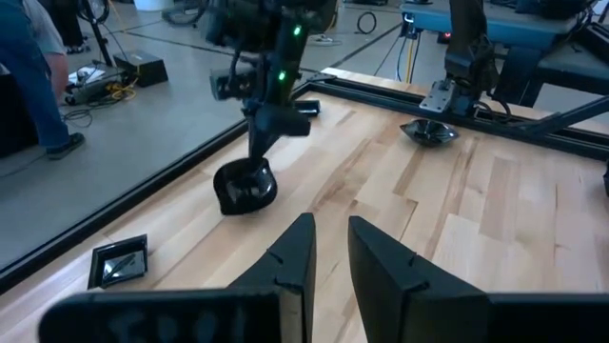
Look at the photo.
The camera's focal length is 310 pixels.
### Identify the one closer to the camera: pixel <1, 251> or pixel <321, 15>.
Pixel <321, 15>.

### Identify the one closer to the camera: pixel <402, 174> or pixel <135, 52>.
Pixel <402, 174>.

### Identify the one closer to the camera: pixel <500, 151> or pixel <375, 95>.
Pixel <500, 151>.

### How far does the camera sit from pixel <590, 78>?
~74 cm.

